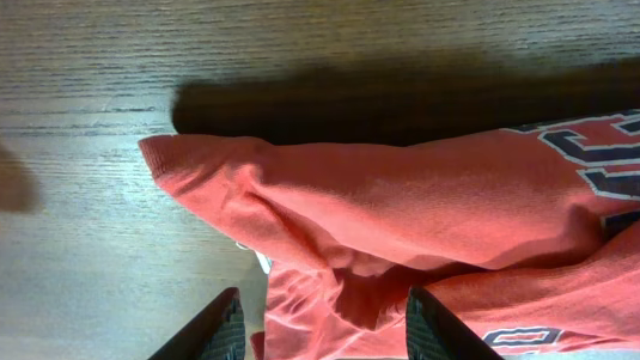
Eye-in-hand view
Depth to the spot at (220, 199), please. (Unit: centimeters)
=> 15.0
How far is the spot at (111, 111) from the spot at (220, 199)? (Unit: centimeters)
=> 6.5
How far away does the spot at (452, 354) sit from the point where this was shot? (Unit: centimeters)
=> 6.3
Give an estimate of the distance between the spot at (98, 309) and the spot at (452, 354). (Unit: centimeters)
=> 30.2
